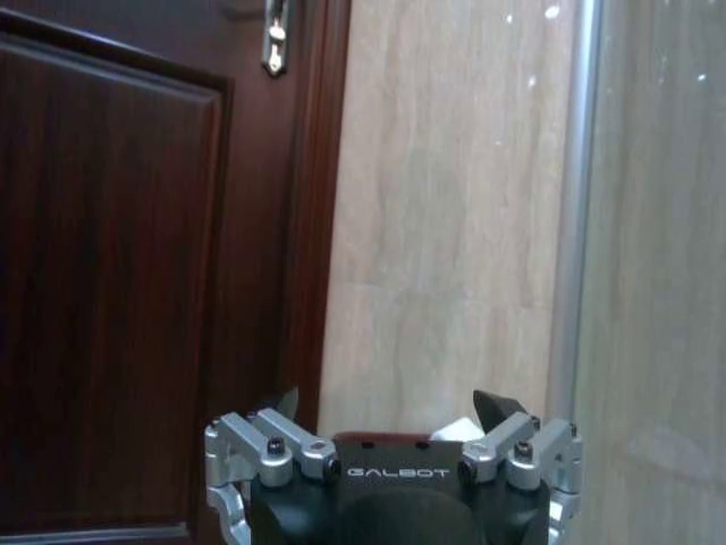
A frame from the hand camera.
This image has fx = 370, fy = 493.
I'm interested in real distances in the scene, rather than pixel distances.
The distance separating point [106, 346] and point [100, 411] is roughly 8 cm.
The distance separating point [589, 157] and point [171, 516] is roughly 96 cm.
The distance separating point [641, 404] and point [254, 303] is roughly 70 cm.
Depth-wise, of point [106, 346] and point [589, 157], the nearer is point [106, 346].
